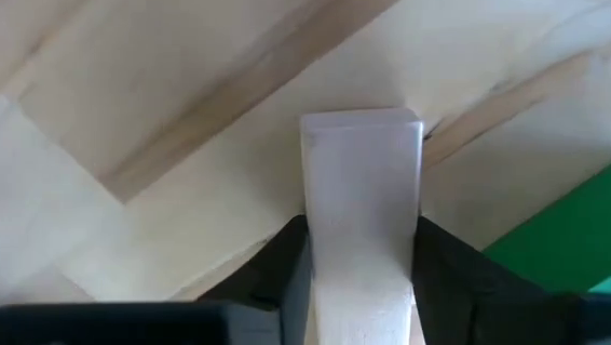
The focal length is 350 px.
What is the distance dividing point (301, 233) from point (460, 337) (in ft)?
0.142

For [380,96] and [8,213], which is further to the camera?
[8,213]

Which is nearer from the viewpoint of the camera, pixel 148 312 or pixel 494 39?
pixel 148 312

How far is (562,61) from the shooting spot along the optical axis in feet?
0.282

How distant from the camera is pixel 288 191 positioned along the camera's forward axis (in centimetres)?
10.5

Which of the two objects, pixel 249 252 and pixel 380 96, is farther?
pixel 249 252

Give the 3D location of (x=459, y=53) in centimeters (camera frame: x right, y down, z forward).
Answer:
(3.9, -3.0, 8.7)

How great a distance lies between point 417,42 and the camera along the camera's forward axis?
0.284 feet

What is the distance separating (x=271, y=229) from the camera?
111 millimetres

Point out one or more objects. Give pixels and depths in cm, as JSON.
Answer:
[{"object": "plain block", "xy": [363, 209], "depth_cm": 9.1}]

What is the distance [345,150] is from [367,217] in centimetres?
2.0

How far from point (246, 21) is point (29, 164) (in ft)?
0.255

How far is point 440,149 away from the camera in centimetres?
9.8

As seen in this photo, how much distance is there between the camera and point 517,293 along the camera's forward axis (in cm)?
6.0

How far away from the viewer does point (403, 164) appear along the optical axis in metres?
0.085

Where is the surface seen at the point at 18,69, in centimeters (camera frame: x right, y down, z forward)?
(-7.5, -2.7, 9.5)

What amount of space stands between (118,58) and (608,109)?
5.18 inches

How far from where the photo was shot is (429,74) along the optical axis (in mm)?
90
